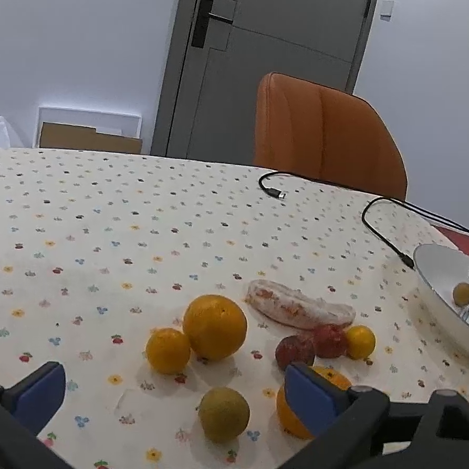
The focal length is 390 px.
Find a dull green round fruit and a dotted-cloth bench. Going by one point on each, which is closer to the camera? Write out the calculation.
Dull green round fruit: pixel (223, 414), depth ≈ 18.1 cm
Dotted-cloth bench: pixel (76, 250), depth ≈ 31.0 cm
Comparison: 18.1 < 31.0
Answer: dull green round fruit
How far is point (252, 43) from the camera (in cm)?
147.1
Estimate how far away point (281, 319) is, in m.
0.274
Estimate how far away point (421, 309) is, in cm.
33.6
